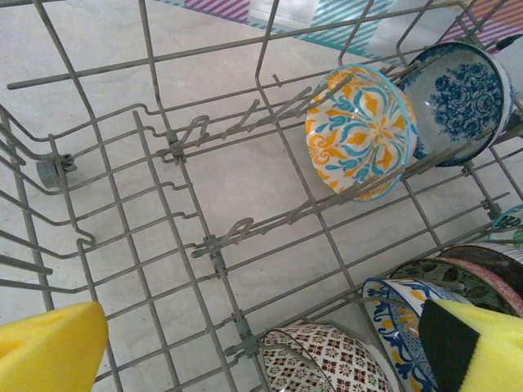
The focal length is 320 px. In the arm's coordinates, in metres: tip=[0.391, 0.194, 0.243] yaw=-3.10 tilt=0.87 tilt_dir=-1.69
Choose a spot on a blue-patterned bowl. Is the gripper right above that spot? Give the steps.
Blue-patterned bowl: pixel (395, 322)
Spot straight below the gripper: (217, 327)
Offset right in the picture ≈ 0.157 m
Offset up in the picture ≈ 0.002 m
Picture right, in the arm's axes = (cos(yaw), sin(yaw)) = (cos(-3.10), sin(-3.10)) = (-0.999, -0.042)
Picture up, in the arm's axes = (-sin(yaw), cos(yaw)) = (0.042, -0.999)
Move = offset right * picture right + offset up * picture up = 0.157 * (-0.999, -0.042) + 0.002 * (0.042, -0.999) = (-0.157, -0.009) m
Goal = tip + move = (0.391, 0.194) + (-0.157, -0.009) = (0.234, 0.185) m
Length of the move = sqrt((-0.157)^2 + (-0.009)^2) = 0.157 m
Lined up (within 0.02 m)? 0.157 >= 0.02, so no
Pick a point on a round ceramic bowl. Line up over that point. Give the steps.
Round ceramic bowl: pixel (362, 134)
Spot straight below the gripper: (217, 327)
Offset right in the picture ≈ 0.129 m
Offset up in the picture ≈ 0.174 m
Picture right, in the arm's axes = (cos(yaw), sin(yaw)) = (cos(-3.10), sin(-3.10)) = (-0.999, -0.042)
Picture up, in the arm's axes = (-sin(yaw), cos(yaw)) = (0.042, -0.999)
Move = offset right * picture right + offset up * picture up = 0.129 * (-0.999, -0.042) + 0.174 * (0.042, -0.999) = (-0.122, -0.179) m
Goal = tip + move = (0.391, 0.194) + (-0.122, -0.179) = (0.269, 0.015) m
Length of the move = sqrt((-0.122)^2 + (-0.179)^2) = 0.217 m
Lined up before the move (within 0.02 m)? 0.217 >= 0.02, so no
